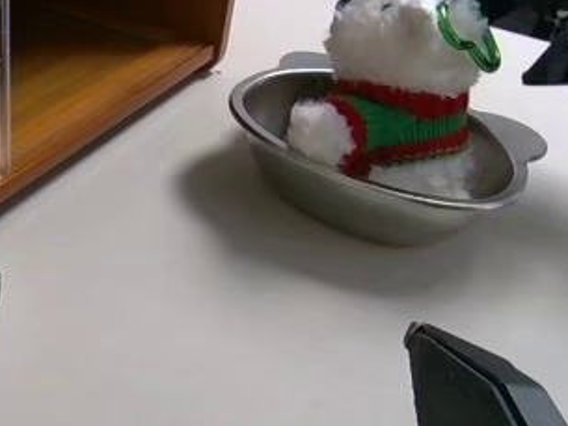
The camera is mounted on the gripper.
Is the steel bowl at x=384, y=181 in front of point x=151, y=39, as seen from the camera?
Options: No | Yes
Yes

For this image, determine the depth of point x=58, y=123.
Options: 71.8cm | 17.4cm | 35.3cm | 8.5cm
35.3cm

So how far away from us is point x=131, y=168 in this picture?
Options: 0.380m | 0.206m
0.380m

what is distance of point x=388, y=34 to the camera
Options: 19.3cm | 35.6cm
35.6cm

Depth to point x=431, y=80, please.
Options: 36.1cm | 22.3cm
36.1cm

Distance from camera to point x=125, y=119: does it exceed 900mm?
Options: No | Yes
No

